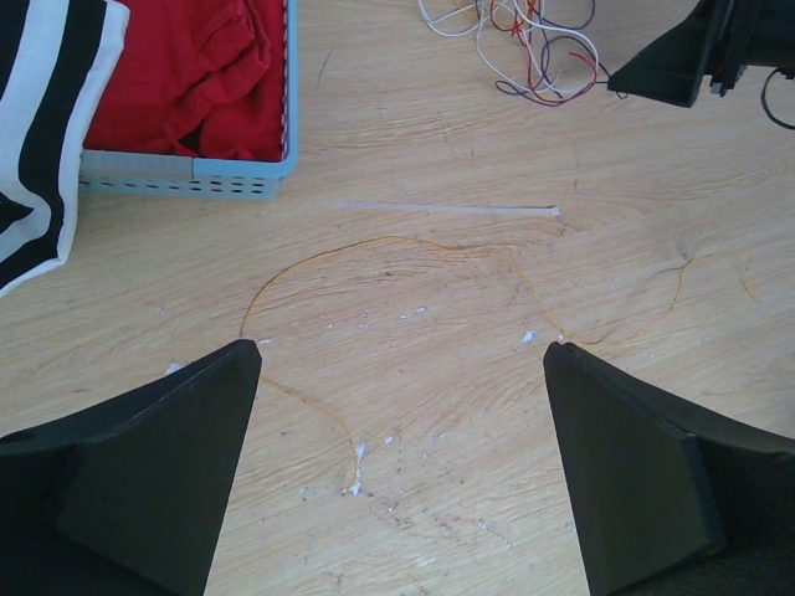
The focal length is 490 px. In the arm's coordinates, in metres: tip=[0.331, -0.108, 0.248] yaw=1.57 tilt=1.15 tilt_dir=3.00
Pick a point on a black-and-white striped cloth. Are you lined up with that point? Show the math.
Black-and-white striped cloth: at (62, 46)
Spot straight below the gripper: (291, 396)
Error right in the picture ≈ -0.159 m
Error up in the picture ≈ 0.205 m
Picture right, in the arm's axes = (cos(yaw), sin(yaw)) = (cos(1.57), sin(1.57)) = (0.001, 1.000)
Picture up, in the arm's axes = (-sin(yaw), cos(yaw)) = (-1.000, 0.001)
Move = error right · picture right + error up · picture up = -0.159 · (0.001, 1.000) + 0.205 · (-1.000, 0.001) = (-0.205, -0.159) m
New position = tip + move = (0.331, -0.108) + (-0.205, -0.159) = (0.126, -0.267) m
Distance to move = √((-0.205)² + (-0.159)²) = 0.259 m
Lined up (within 0.02 m)? 0.259 ≥ 0.02, so no
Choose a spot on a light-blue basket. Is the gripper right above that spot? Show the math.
Light-blue basket: at (106, 170)
Spot straight below the gripper: (291, 396)
Error right in the picture ≈ -0.127 m
Error up in the picture ≈ 0.128 m
Picture right, in the arm's axes = (cos(yaw), sin(yaw)) = (cos(1.57), sin(1.57)) = (0.001, 1.000)
Picture up, in the arm's axes = (-sin(yaw), cos(yaw)) = (-1.000, 0.001)
Move = error right · picture right + error up · picture up = -0.127 · (0.001, 1.000) + 0.128 · (-1.000, 0.001) = (-0.128, -0.127) m
New position = tip + move = (0.331, -0.108) + (-0.128, -0.127) = (0.203, -0.235) m
Distance to move = √((-0.128)² + (-0.127)²) = 0.180 m
Lined up (within 0.02 m)? 0.180 ≥ 0.02, so no
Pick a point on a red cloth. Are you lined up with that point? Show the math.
Red cloth: at (196, 56)
Spot straight below the gripper: (291, 396)
Error right in the picture ≈ -0.087 m
Error up in the picture ≈ 0.236 m
Picture right, in the arm's axes = (cos(yaw), sin(yaw)) = (cos(1.57), sin(1.57)) = (0.001, 1.000)
Picture up, in the arm's axes = (-sin(yaw), cos(yaw)) = (-1.000, 0.001)
Move = error right · picture right + error up · picture up = -0.087 · (0.001, 1.000) + 0.236 · (-1.000, 0.001) = (-0.236, -0.087) m
New position = tip + move = (0.331, -0.108) + (-0.236, -0.087) = (0.095, -0.195) m
Distance to move = √((-0.236)² + (-0.087)²) = 0.252 m
Lined up (within 0.02 m)? 0.252 ≥ 0.02, so no
